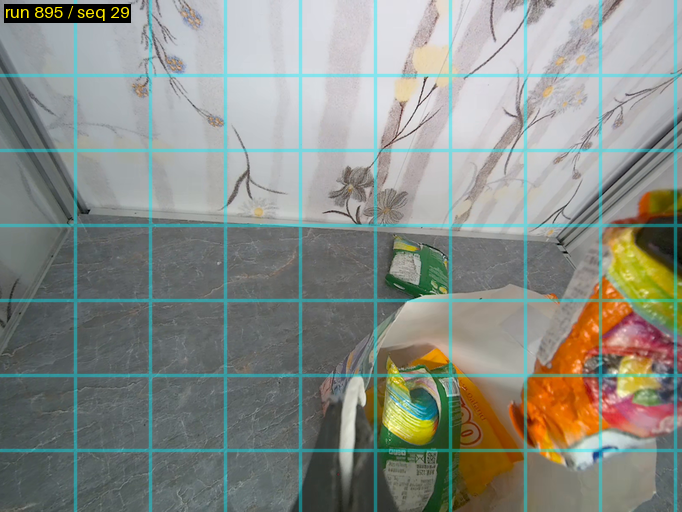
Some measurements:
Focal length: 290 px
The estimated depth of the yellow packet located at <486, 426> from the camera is 12.7 inches.
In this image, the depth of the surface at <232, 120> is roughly 18.5 inches.
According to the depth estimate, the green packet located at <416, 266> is 21.9 inches from the camera.
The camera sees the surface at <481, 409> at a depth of 13.0 inches.
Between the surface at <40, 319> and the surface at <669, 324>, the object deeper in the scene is the surface at <40, 319>.
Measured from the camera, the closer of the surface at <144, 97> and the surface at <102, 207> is the surface at <144, 97>.
